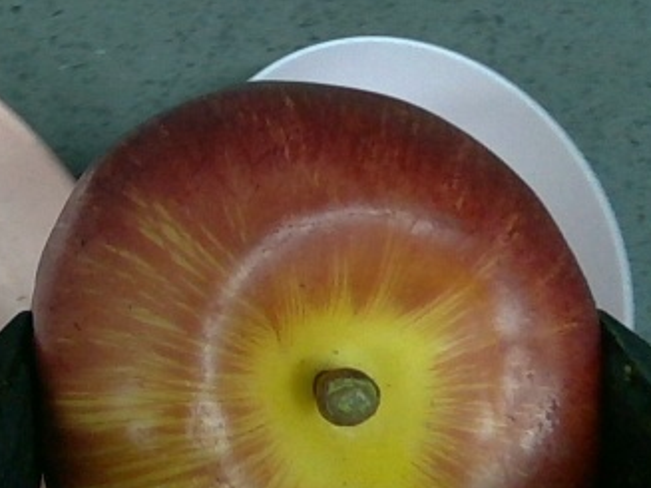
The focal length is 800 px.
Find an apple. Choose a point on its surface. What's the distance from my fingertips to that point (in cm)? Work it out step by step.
Where the fingertips would meet: at (311, 343), depth ≈ 10.2 cm
Apple: at (319, 327), depth ≈ 8.6 cm
Ahead = object depth - fingertip depth = 8.6 - 10.2 = -1.6 cm
Right of the fingertips ≈ -0.1 cm
Down from the fingertips ≈ -0.5 cm
Straight-line distance = sqrt(ahead^2 + right^2 + down^2) = sqrt((-1.6)^2 + (-0.1)^2 + (-0.5)^2) = 1.7 cm
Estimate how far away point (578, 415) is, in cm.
8.9
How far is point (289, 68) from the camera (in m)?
0.201
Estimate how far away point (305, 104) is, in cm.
9.5
